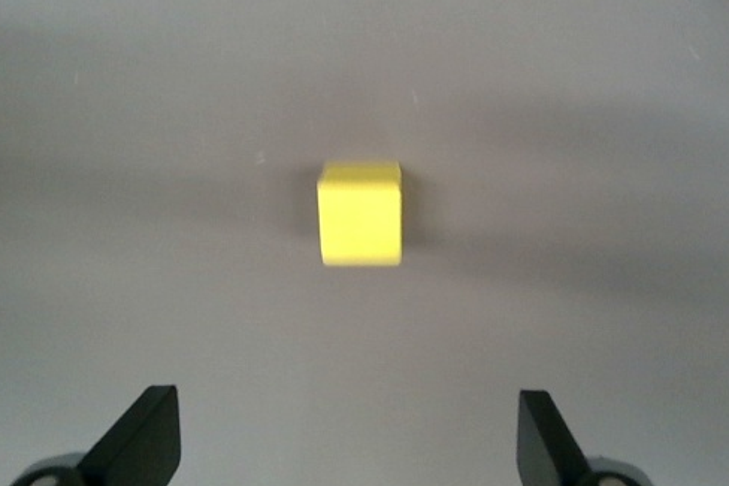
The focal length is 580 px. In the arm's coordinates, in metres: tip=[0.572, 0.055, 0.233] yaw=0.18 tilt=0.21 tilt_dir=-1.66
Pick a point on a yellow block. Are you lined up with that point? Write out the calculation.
Yellow block: at (360, 195)
Where the gripper would land: (388, 192)
Offset right in the image ≈ -0.016 m
Offset up in the image ≈ -0.001 m
Image right, in the arm's axes = (cos(yaw), sin(yaw)) = (cos(0.18), sin(0.18)) = (0.984, 0.179)
Image up, in the arm's axes = (-sin(yaw), cos(yaw)) = (-0.179, 0.984)
Move = offset right × image right + offset up × image up = -0.016 × (0.984, 0.179) + (-0.001) × (-0.179, 0.984) = (-0.016, -0.004) m
Target = tip + move = (0.572, 0.055) + (-0.016, -0.004) = (0.556, 0.051) m
Length of the move = √((-0.016)² + (-0.004)²) = 0.016 m
Lined up (within 0.02 m)? 0.016 < 0.02, so yes
